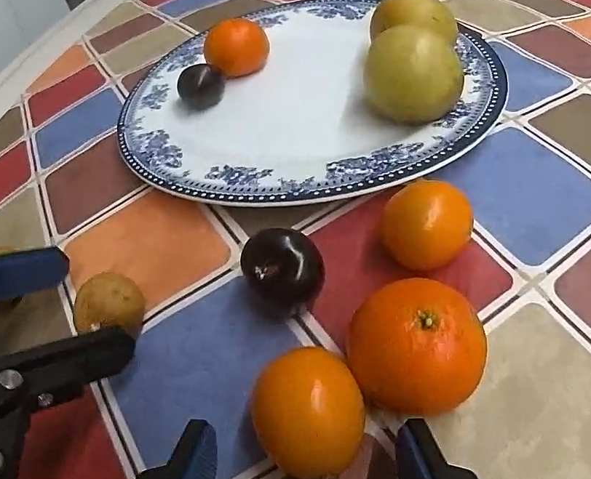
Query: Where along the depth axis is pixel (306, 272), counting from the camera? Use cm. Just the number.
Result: 14.3
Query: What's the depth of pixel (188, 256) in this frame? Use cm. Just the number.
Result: 18.4
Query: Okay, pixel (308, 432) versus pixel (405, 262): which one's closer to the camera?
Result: pixel (308, 432)
